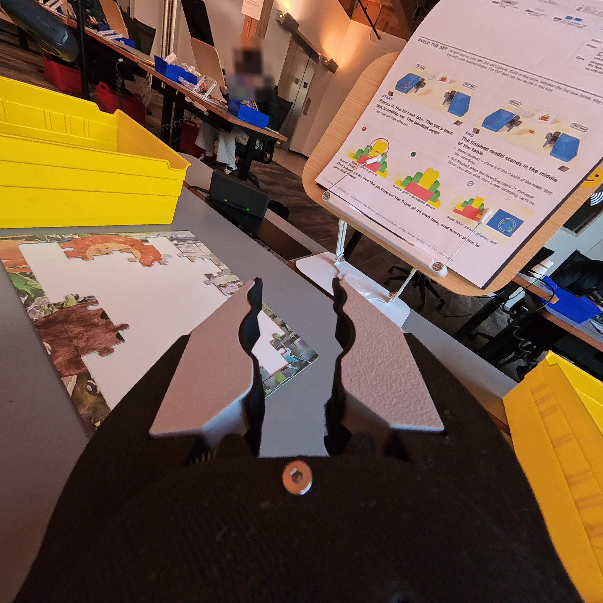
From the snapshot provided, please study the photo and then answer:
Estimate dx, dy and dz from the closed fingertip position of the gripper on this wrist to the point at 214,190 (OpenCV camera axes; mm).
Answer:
(-188, -229, 398)

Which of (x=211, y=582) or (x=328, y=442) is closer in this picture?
(x=211, y=582)

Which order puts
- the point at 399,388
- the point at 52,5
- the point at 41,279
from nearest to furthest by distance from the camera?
the point at 399,388 < the point at 41,279 < the point at 52,5

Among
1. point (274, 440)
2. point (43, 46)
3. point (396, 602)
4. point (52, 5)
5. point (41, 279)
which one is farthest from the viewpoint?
point (52, 5)

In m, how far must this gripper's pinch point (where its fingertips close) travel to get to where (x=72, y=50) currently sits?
0.380

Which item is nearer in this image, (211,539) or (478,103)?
(211,539)

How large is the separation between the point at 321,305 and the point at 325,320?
0.118 ft

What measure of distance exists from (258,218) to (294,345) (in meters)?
0.380

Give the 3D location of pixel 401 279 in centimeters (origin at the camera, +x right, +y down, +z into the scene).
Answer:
(107.9, -23.3, 273.8)

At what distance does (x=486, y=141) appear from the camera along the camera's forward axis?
318 mm

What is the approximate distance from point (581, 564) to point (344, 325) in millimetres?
297

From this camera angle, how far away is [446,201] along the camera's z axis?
337 mm

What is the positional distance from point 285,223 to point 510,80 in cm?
44.5

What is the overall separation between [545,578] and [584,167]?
1.357 ft

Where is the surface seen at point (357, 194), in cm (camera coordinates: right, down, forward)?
(8.4, -15.9, 37.6)

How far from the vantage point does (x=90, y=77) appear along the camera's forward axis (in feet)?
9.609

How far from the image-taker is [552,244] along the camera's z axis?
3.290 meters

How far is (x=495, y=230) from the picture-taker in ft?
1.037

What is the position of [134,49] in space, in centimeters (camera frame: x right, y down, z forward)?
(-185.4, -279.5, 280.5)

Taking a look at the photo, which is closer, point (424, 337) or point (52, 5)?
point (424, 337)

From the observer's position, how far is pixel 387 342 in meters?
0.089

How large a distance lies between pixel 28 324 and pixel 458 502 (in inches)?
11.80

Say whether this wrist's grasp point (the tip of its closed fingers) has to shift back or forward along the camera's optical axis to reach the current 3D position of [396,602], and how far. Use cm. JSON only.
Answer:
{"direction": "back", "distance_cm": 11.6}

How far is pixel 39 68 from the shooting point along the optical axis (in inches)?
132.93

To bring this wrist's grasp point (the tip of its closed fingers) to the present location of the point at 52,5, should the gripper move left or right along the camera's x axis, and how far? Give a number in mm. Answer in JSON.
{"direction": "left", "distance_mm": 2702}

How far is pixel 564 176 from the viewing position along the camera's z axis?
28.9 centimetres

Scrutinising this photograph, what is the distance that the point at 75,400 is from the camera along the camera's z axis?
180 mm
